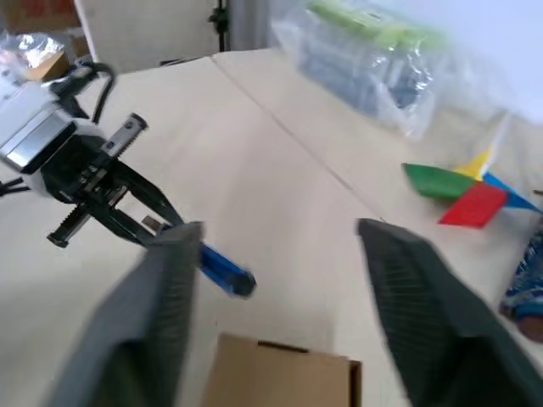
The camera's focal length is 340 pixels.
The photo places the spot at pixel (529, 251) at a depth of 35.3 cm.
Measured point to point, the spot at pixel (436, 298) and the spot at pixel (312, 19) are 66.7 cm apart.
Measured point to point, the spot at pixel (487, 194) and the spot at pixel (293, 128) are 28.2 cm apart.
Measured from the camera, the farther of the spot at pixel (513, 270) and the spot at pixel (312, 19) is the spot at pixel (312, 19).
